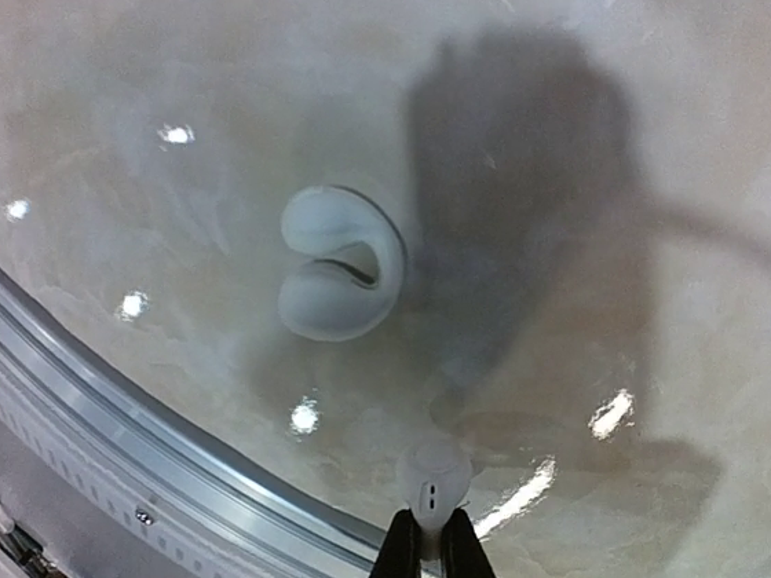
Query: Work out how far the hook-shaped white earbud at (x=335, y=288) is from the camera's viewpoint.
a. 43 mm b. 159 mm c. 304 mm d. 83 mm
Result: d
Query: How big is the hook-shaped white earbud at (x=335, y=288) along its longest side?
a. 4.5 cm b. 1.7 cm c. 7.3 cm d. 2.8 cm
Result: d
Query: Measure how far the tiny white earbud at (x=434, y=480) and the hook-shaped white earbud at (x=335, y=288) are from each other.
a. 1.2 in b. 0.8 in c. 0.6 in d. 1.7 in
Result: d
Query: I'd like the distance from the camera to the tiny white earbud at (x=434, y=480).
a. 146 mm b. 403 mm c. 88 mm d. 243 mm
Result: c
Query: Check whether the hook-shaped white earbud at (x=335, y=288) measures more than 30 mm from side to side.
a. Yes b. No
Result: b
